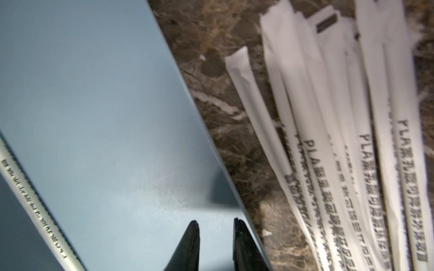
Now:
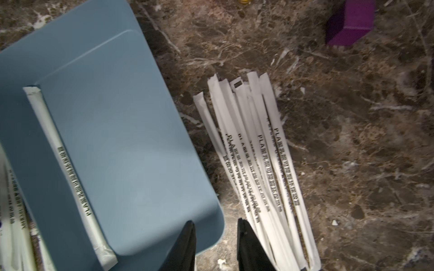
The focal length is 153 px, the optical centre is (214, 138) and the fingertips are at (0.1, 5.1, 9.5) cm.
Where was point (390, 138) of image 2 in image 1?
out of view
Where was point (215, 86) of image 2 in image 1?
[283, 28]
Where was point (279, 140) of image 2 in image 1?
[408, 144]
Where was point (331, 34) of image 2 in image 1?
out of view
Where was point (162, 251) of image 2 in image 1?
out of view
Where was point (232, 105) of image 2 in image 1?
[314, 73]
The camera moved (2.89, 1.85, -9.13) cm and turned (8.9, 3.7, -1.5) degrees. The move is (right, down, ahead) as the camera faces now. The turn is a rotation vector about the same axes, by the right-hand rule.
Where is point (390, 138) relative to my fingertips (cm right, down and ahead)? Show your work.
Match in image 1: out of view, so can't triangulate
Depth by eye ~ 18.4 cm
Right of the camera ~ 21.3 cm
Down from the camera ~ -0.1 cm
Offset = (right, down, depth) - fingertips = (21.3, -0.1, 18.4) - (0.1, 5.1, 9.5) = (21.2, -5.2, 8.9) cm
Between the fingers? no
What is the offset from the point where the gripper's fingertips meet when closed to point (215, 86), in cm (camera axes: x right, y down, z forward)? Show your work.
Match in image 1: (283, 28)
Lens distortion: small
Without the rotation = (283, 28) rotated by (-8.9, -3.7, 1.5) degrees = (268, 64)
Disparity in x = 268 - 215 = 53 px
Pixels from centre = 268 - 214 = 54 px
Depth = (focal length * move right - pixels from centre * move ahead) / disparity = (153 * 2.89 - 54 * (-9.13)) / 53 = (442.17 - (-493.02)) / 53 = 935.19 / 53 = 17.6 cm
Right of the camera ~ 0.1 cm
Down from the camera ~ -5.6 cm
Offset = (right, down, depth) - fingertips = (0.1, -5.6, 17.6) - (0.1, 5.1, 9.5) = (0.0, -10.7, 8.1) cm
Between the fingers? no
